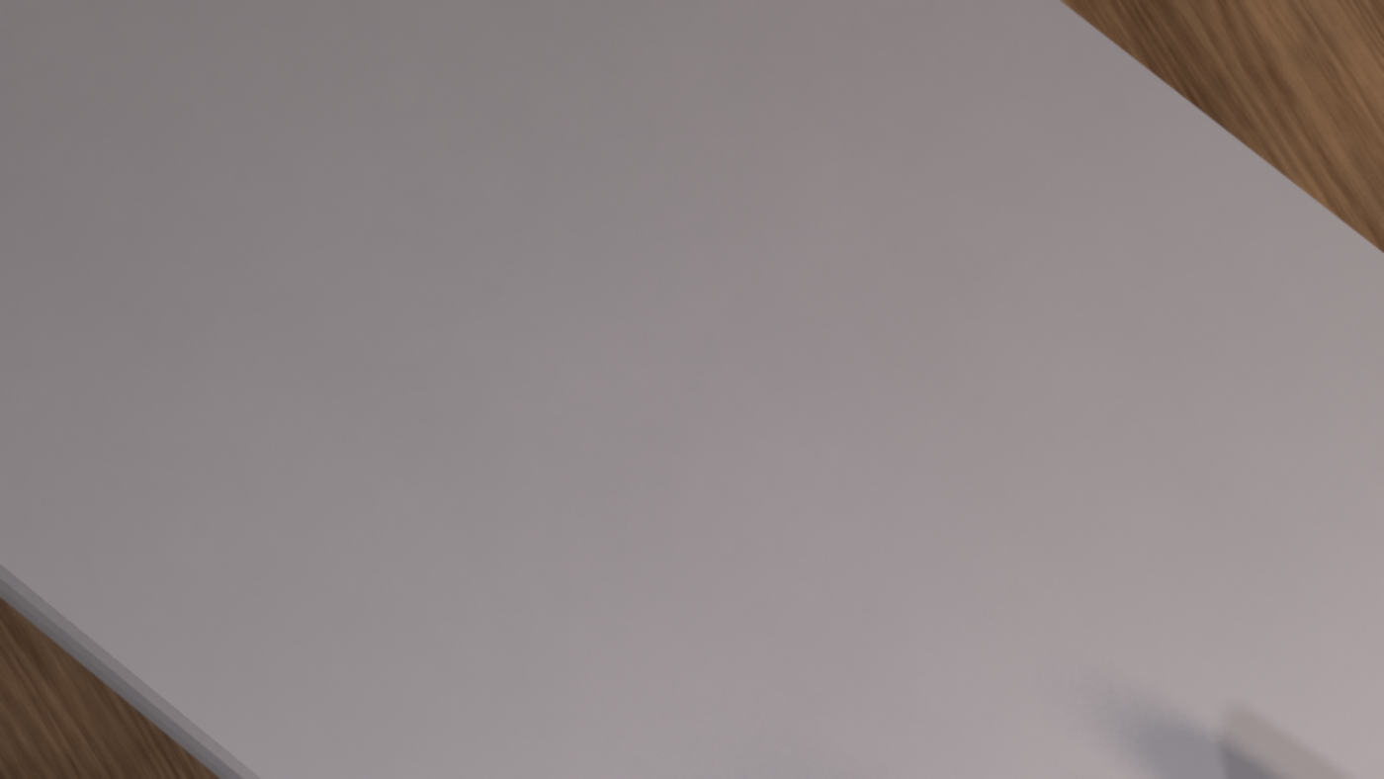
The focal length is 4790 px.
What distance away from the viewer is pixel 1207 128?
0.98 metres

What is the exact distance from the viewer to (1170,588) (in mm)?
964

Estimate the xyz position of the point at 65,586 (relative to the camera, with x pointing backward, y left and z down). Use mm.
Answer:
(-964, 126, 40)

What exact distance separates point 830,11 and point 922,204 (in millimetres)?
45

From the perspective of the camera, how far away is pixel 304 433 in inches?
38.18

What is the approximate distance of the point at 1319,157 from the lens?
150.9 cm

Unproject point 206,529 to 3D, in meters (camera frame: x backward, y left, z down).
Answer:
(-0.966, 0.098, 0.028)

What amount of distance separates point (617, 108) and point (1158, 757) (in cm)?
17.2

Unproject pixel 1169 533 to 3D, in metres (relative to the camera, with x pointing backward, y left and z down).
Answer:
(-0.965, -0.096, 0.029)

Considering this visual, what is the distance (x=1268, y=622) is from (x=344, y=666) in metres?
0.19

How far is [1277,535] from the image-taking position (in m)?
0.96

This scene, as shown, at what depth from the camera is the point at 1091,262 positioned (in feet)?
3.20

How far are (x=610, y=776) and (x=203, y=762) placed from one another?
531 millimetres

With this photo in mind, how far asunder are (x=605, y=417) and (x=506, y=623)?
0.152ft

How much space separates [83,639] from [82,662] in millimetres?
345

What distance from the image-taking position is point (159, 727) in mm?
1472

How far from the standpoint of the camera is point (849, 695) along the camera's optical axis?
96.0 centimetres

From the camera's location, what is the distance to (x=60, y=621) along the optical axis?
113.5cm
